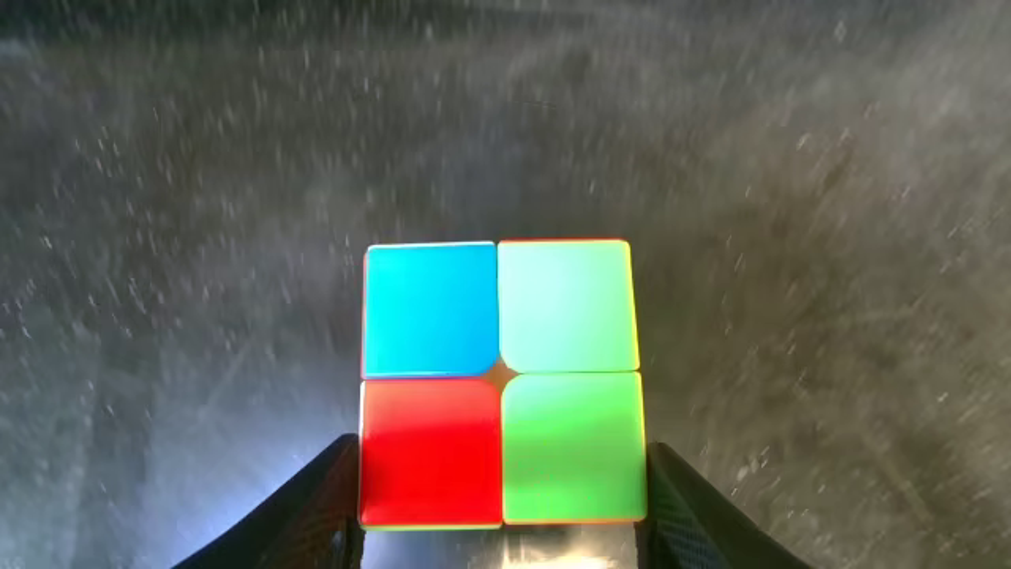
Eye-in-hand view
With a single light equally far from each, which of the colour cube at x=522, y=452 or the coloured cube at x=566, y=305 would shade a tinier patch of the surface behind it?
the coloured cube

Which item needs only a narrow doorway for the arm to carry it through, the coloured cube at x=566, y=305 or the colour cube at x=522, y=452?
the coloured cube

